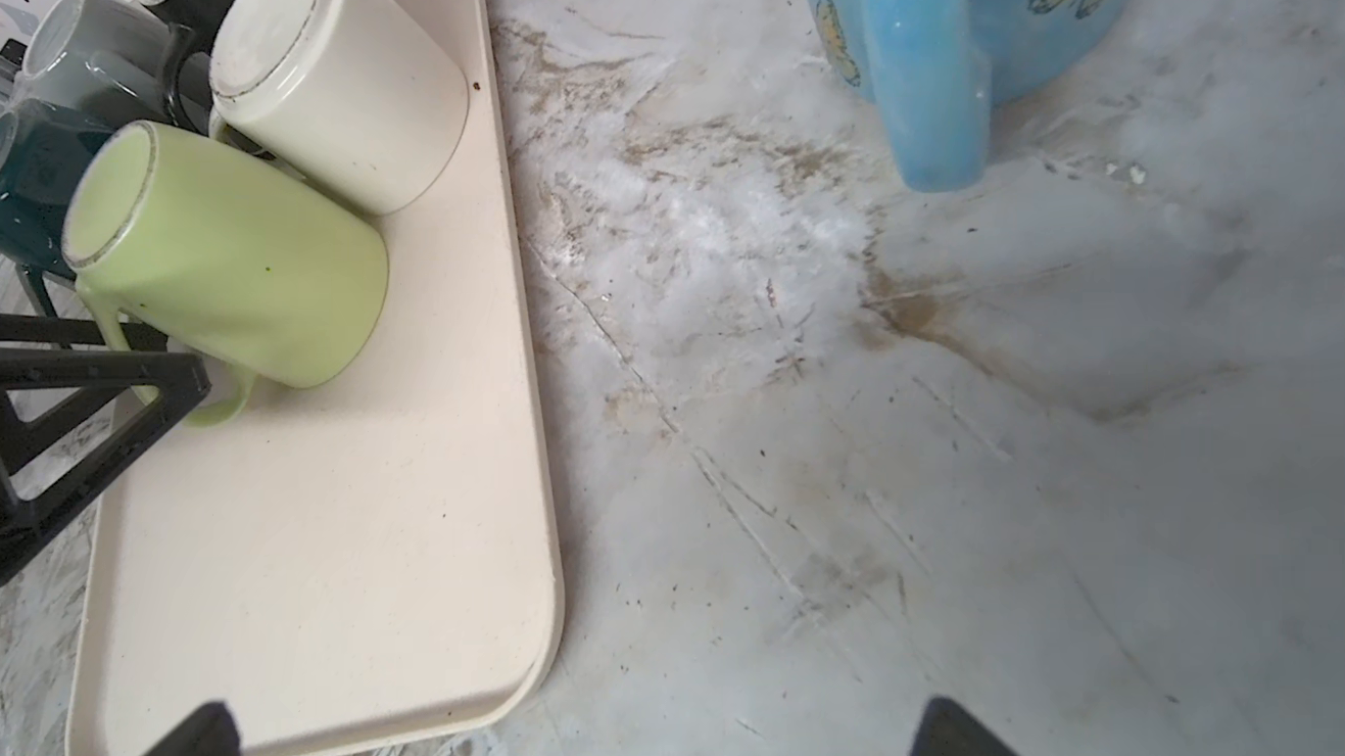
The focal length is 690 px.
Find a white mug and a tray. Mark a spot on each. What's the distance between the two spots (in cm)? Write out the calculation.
White mug: pixel (337, 84), depth ≈ 27.3 cm
Tray: pixel (323, 569), depth ≈ 28.4 cm
Difference in the image plane ≈ 18.3 cm
Depth difference = 28.4 - 27.3 = 1.1 cm
Straight-line distance = √(difference in the image plane² + depth difference²) = √(18.3² + 1.1²) = 18.3 cm
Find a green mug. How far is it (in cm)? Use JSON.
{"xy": [207, 245], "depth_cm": 26.6}
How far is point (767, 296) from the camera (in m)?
0.225
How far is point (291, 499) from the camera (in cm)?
30.8
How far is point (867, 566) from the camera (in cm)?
18.6
